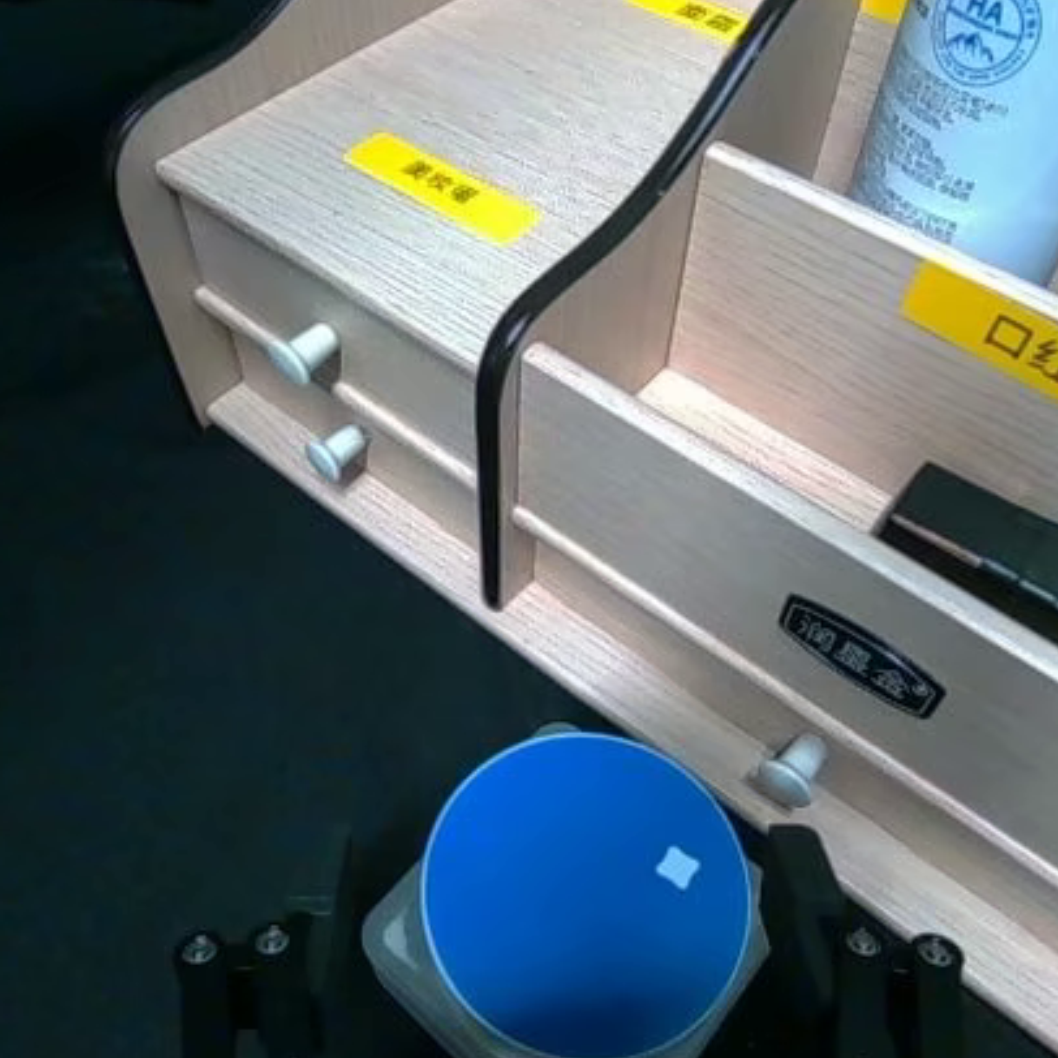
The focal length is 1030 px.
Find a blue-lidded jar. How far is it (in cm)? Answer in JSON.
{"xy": [590, 889], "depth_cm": 16.5}
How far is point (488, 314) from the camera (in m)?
0.21
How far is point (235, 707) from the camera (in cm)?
24.2
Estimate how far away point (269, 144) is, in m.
0.24
